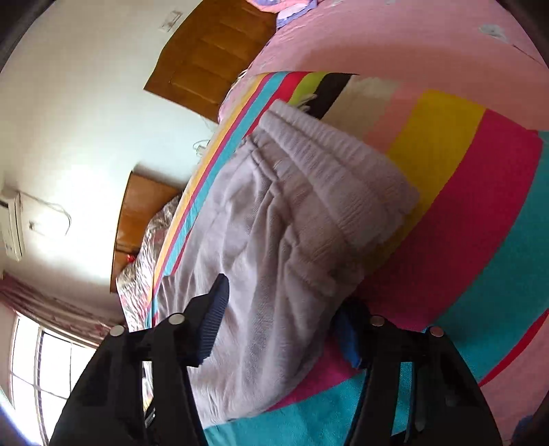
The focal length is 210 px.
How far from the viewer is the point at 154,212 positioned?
5.239 ft

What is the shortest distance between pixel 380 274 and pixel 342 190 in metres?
0.050

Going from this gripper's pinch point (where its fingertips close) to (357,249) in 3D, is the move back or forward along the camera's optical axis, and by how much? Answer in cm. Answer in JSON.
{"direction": "back", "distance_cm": 3.4}

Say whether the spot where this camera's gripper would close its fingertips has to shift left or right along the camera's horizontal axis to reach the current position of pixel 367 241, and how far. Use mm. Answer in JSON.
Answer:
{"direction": "right", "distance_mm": 42}

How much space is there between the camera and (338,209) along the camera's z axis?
0.096 metres

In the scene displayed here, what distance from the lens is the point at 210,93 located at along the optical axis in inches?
45.01

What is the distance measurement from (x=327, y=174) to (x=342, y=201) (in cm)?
1.9

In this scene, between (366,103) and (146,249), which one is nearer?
(366,103)

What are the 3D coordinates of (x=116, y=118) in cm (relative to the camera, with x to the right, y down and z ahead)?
(-117.9, -80.8, 107.6)

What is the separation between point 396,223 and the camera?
9.0cm

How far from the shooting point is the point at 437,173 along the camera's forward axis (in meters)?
0.088

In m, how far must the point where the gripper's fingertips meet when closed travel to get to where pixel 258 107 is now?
0.297

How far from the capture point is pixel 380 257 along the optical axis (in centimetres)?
10.5

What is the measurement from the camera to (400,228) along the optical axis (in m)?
0.100

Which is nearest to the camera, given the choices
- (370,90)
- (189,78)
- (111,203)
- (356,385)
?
(356,385)

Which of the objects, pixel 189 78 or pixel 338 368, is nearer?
pixel 338 368

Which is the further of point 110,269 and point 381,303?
point 110,269

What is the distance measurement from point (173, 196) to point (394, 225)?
1.770 m

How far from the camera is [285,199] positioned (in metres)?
0.124

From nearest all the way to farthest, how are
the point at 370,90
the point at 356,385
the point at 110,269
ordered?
1. the point at 356,385
2. the point at 370,90
3. the point at 110,269

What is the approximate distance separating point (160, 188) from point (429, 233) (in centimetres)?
177.8

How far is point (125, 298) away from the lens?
5.213 feet

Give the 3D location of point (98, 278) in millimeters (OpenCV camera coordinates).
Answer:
(-2031, 585, 1736)

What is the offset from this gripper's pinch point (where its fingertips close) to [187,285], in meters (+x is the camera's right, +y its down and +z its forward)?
(-0.131, 0.050, 0.157)

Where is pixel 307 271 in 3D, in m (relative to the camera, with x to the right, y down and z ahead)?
(0.014, 0.019, 0.092)

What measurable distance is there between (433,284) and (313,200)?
76mm

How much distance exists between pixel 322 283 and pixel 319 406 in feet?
0.295
